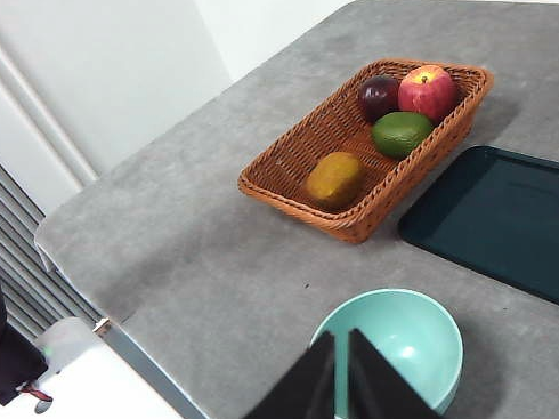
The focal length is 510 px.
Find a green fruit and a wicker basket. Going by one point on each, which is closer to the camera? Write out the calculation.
Green fruit: pixel (399, 133), depth ≈ 58.6 cm
Wicker basket: pixel (335, 127), depth ≈ 67.5 cm
Depths: 58.6 < 67.5
Closer to the camera: green fruit
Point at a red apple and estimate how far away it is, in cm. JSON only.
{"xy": [427, 93], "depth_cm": 59.8}
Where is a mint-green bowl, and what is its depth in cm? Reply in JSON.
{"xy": [414, 332], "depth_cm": 42.4}
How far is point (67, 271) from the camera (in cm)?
67.5
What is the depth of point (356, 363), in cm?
10.2
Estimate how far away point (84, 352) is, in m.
0.554
